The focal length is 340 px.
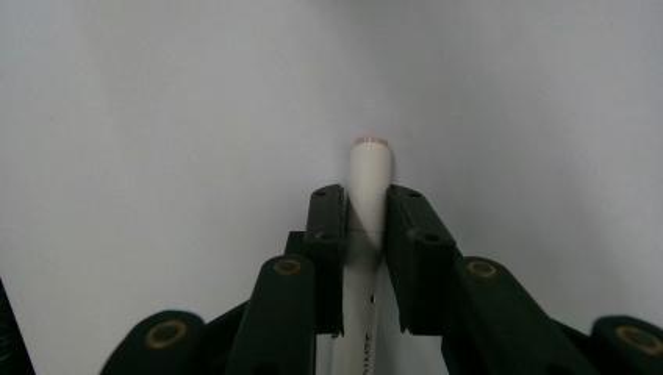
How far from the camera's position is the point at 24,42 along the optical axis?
11.6cm

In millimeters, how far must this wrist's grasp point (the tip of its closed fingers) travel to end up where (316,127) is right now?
30

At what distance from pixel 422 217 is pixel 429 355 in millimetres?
61

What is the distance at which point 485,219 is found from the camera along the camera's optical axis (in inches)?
4.44

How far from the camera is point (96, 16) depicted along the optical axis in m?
0.12

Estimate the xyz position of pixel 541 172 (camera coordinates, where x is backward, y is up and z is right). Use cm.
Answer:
(-11.3, 0.5, 7.0)

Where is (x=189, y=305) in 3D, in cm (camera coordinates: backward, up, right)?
(-11.4, -4.0, -4.7)

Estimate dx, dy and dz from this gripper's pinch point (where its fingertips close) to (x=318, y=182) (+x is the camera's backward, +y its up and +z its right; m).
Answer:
(-0.002, 0.008, -0.013)

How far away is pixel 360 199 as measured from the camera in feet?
0.30

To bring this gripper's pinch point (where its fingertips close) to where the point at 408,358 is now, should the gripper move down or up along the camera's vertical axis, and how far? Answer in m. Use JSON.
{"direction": "down", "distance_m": 0.051}

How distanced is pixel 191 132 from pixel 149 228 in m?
0.04

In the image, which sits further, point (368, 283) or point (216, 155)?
point (216, 155)

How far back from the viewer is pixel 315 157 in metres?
0.11

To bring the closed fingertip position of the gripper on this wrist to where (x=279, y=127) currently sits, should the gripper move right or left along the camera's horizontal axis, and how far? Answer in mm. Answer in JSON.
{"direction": "left", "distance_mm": 26}

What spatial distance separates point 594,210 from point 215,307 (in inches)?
5.16

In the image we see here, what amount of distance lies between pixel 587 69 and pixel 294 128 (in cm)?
10.0

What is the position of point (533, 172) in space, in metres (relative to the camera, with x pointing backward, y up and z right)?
(-0.113, 0.005, 0.068)

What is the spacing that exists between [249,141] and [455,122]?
70 millimetres

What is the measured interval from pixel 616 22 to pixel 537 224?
73mm

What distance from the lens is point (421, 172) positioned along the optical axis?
114mm

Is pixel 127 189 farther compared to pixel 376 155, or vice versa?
pixel 127 189

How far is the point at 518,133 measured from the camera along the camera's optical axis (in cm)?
11.3

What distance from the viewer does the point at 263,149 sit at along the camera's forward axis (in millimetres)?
114

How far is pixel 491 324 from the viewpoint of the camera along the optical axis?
0.05 m

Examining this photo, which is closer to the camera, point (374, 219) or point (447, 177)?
point (374, 219)
